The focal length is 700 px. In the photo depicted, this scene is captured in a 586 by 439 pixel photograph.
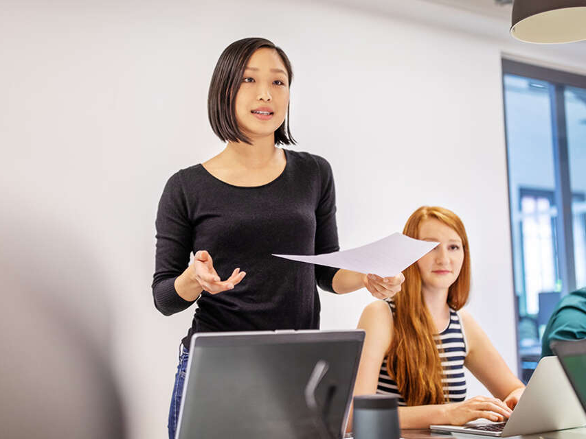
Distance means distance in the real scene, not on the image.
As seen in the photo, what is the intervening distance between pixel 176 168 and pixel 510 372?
160 centimetres

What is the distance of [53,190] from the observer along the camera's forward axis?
8.88 feet

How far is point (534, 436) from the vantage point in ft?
5.57

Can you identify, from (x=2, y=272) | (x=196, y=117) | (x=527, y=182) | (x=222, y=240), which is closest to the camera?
(x=222, y=240)

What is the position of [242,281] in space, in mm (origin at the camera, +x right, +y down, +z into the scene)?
(-141, 174, 1944)

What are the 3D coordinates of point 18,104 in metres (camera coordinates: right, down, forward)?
(-1.07, -0.45, 2.67)

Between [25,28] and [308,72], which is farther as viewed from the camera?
[308,72]

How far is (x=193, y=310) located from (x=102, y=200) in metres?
0.61

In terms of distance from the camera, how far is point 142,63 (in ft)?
9.74

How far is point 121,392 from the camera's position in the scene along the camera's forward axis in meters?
2.78

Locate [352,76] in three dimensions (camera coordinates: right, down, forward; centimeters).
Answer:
(31, -75, 364)

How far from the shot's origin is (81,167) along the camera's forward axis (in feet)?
9.14

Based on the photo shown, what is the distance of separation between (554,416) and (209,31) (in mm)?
2225

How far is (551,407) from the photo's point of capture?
5.60ft

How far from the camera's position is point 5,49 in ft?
8.70

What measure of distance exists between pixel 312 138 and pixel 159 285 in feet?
5.70

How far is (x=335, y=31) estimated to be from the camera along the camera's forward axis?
360 cm

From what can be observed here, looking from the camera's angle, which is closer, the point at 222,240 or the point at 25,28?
the point at 222,240

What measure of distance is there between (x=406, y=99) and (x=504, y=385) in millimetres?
1967

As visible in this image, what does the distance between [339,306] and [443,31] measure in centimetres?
177

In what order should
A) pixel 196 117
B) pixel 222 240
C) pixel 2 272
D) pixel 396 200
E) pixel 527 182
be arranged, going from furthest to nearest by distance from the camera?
pixel 527 182 > pixel 396 200 > pixel 196 117 > pixel 2 272 > pixel 222 240

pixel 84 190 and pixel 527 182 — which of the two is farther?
pixel 527 182

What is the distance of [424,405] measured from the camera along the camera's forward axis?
6.77 ft
